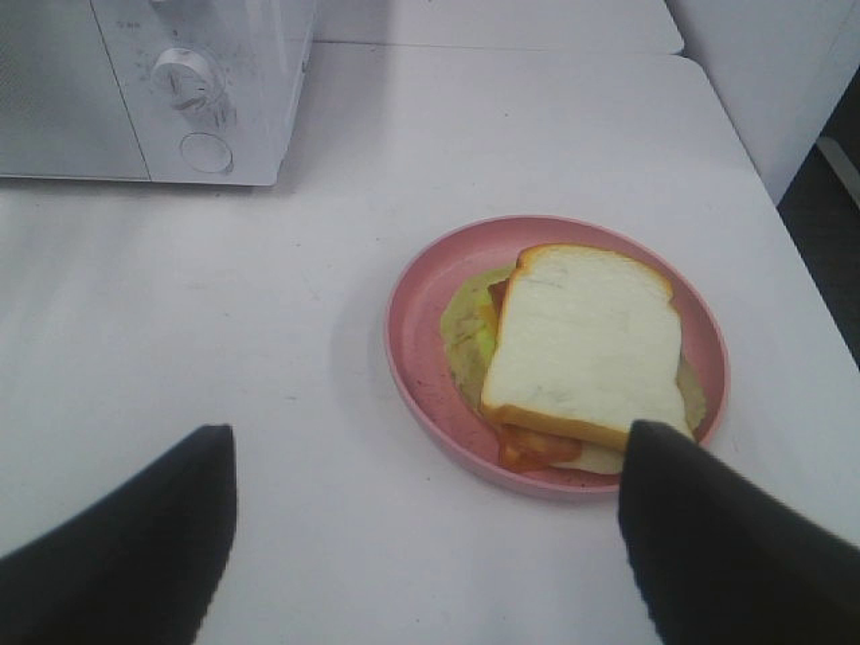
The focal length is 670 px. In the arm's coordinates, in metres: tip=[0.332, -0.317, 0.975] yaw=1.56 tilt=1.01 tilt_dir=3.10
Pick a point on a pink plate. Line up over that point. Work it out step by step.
Pink plate: at (418, 364)
Spot straight below the gripper: below the picture
Gap right in the picture ≈ 0.012 m
Gap up in the picture ≈ 0.174 m
Picture right, in the arm's axes = (cos(yaw), sin(yaw)) = (cos(1.56), sin(1.56)) = (0.011, 1.000)
Picture up, in the arm's axes = (-sin(yaw), cos(yaw)) = (-1.000, 0.011)
Move = gap right × picture right + gap up × picture up = 0.012 × (0.011, 1.000) + 0.174 × (-1.000, 0.011) = (-0.174, 0.014) m
Goal = tip + move = (0.332, -0.317) + (-0.174, 0.014) = (0.158, -0.303) m
Distance to move = √((-0.174)² + 0.014²) = 0.175 m
Lined up already (within 0.02 m)? 0.175 ≥ 0.02, so no
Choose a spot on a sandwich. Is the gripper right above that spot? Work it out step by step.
Sandwich: at (578, 347)
Spot straight below the gripper: below the picture
Gap right in the picture ≈ 0.101 m
Gap up in the picture ≈ 0.158 m
Picture right, in the arm's axes = (cos(yaw), sin(yaw)) = (cos(1.56), sin(1.56)) = (0.011, 1.000)
Picture up, in the arm's axes = (-sin(yaw), cos(yaw)) = (-1.000, 0.011)
Move = gap right × picture right + gap up × picture up = 0.101 × (0.011, 1.000) + 0.158 × (-1.000, 0.011) = (-0.157, 0.103) m
Goal = tip + move = (0.332, -0.317) + (-0.157, 0.103) = (0.175, -0.214) m
Distance to move = √((-0.157)² + 0.103²) = 0.188 m
Lined up (within 0.02 m)? 0.188 ≥ 0.02, so no
